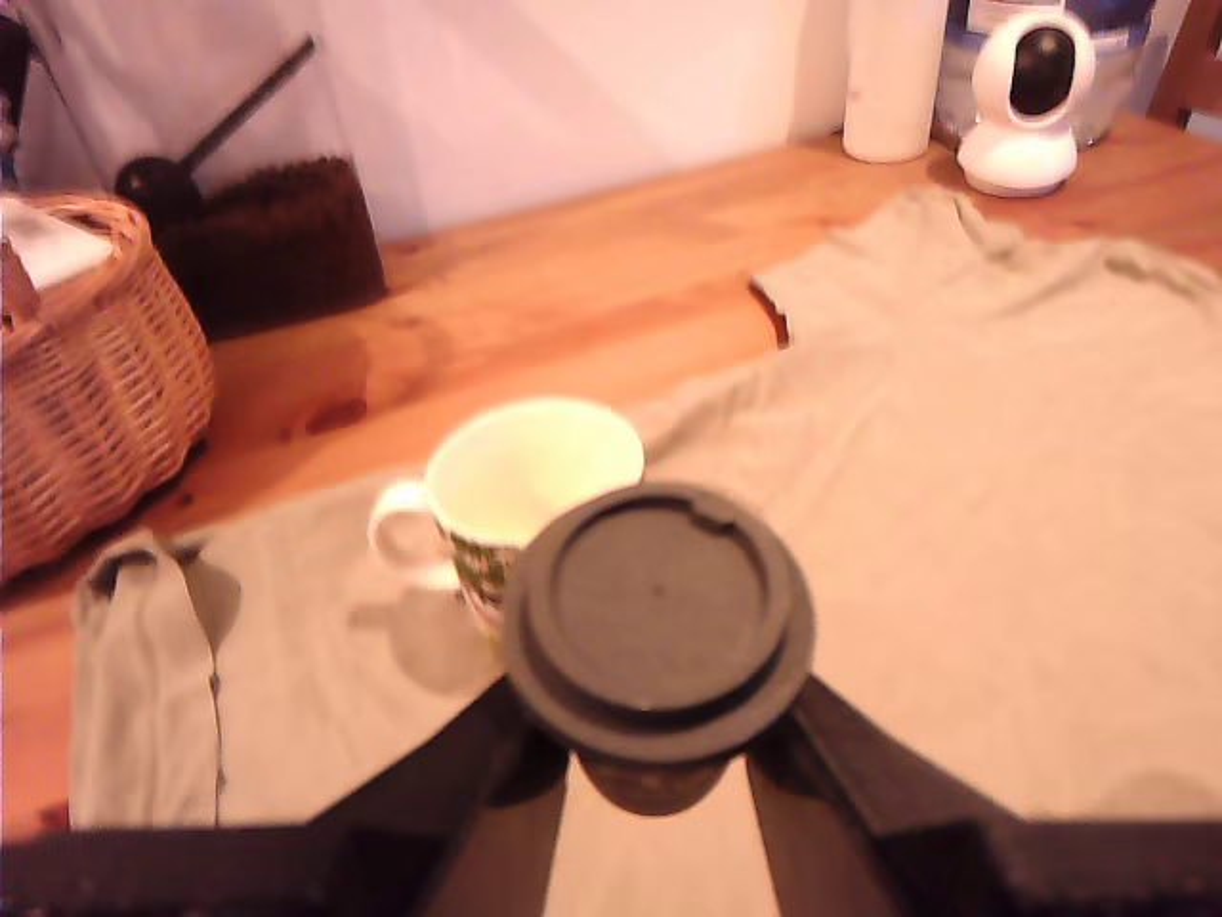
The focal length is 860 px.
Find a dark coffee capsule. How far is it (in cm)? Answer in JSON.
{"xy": [659, 621], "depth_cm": 9.5}
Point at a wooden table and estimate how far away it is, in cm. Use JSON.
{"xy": [573, 287], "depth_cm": 59.3}
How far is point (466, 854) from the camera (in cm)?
7.6
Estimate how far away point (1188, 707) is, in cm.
30.7
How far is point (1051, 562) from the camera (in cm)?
36.4
